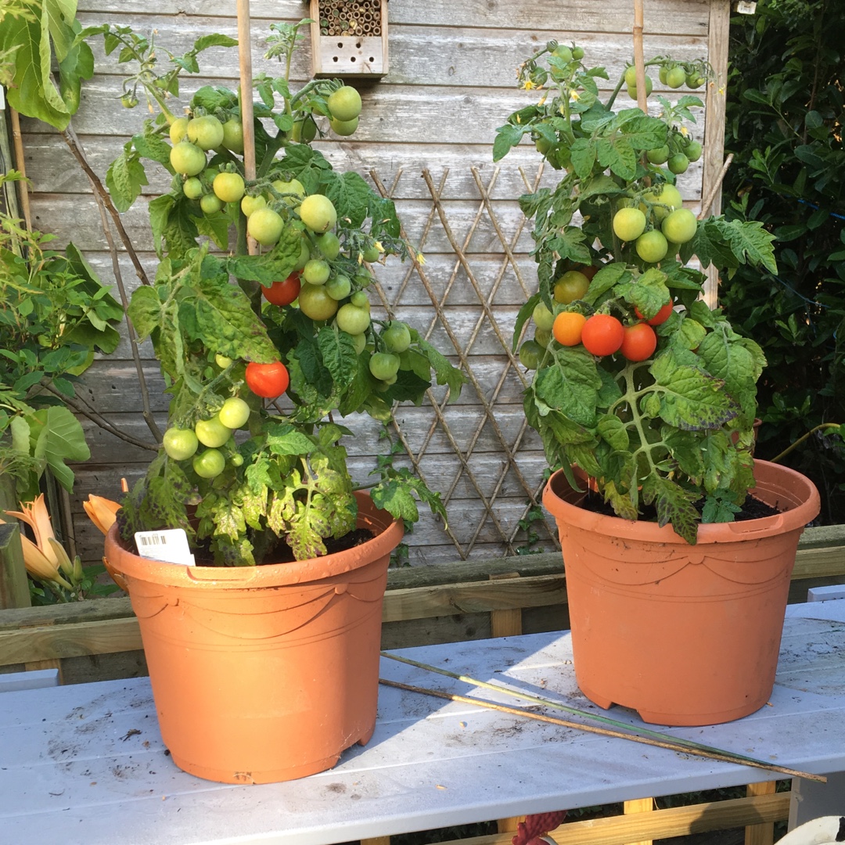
> Measure the bamboo cane at (609, 731) to the tomato plant at (228, 317), straight line. I need it in meters. Number only.
0.61
> Depth reading at the bamboo cane at (609, 731)? I need it in meters. Number only.
1.42
> Let me know the depth of the spot at (612, 290). I need it in meters. Number only.
1.40
> Give the depth of the tomato plant at (228, 317) relative to the camera. I need it in meters. Number only.
1.26
> Please estimate how far the spot at (271, 231) lies from the pot rim at (264, 571). I need it in meters. Number only.
0.34
